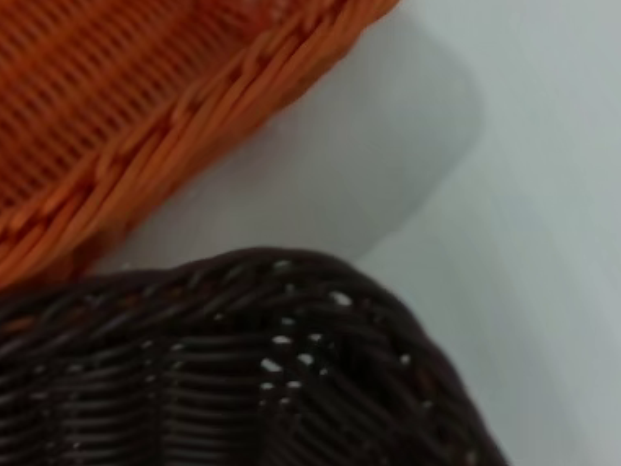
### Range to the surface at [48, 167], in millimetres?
318mm

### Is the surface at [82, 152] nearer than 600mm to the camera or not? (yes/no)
yes

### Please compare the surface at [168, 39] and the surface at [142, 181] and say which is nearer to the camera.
the surface at [142, 181]

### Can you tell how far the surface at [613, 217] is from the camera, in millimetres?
348mm

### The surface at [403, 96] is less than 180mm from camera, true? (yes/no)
no

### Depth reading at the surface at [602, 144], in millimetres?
363mm

